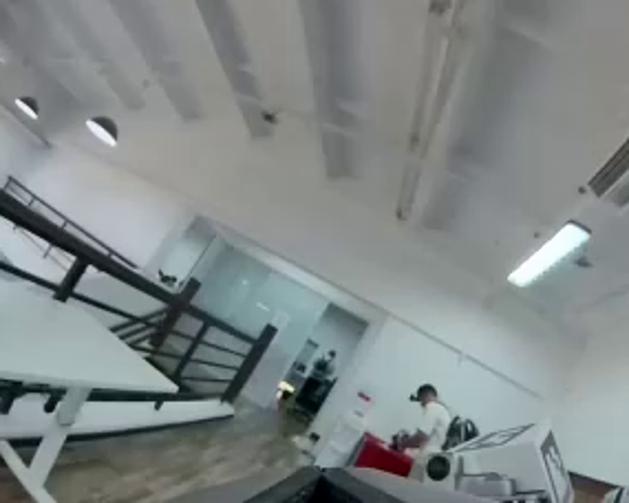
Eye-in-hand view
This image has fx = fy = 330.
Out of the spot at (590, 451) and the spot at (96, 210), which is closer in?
The spot at (590, 451)

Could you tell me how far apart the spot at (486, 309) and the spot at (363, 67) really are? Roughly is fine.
14 feet

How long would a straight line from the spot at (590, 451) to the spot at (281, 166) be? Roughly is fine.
24 feet

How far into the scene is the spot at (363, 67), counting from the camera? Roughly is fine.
14 feet

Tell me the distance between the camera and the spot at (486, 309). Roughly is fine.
18 feet

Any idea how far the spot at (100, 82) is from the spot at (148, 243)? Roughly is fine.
14 feet

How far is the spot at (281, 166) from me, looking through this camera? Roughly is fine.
23 feet

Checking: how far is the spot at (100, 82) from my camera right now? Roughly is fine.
23 feet

